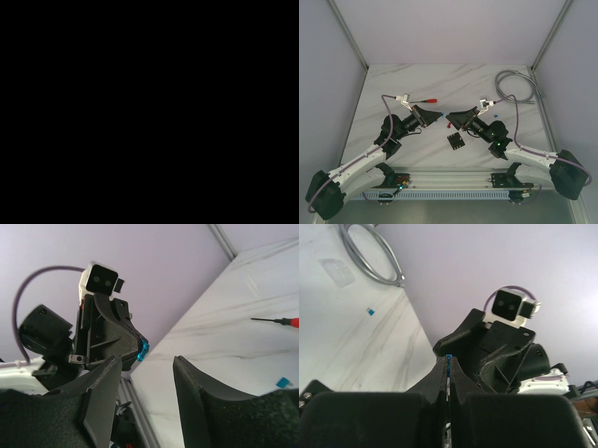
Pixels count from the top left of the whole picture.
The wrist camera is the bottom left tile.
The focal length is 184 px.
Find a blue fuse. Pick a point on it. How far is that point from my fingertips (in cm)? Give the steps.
Where the fingertips would meet: pixel (143, 359), depth ≈ 14.9 cm
Blue fuse: pixel (144, 351), depth ≈ 16.7 cm
Forward = object depth - fingertip depth = 16.7 - 14.9 = 1.8 cm
Right of the fingertips ≈ 0.0 cm
Down from the fingertips ≈ -0.5 cm
Distance = sqrt(forward^2 + right^2 + down^2) = sqrt(1.8^2 + 0.0^2 + (-0.5)^2) = 1.9 cm
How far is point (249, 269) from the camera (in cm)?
64.1
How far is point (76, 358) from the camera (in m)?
0.216
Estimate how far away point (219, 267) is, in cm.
79.8
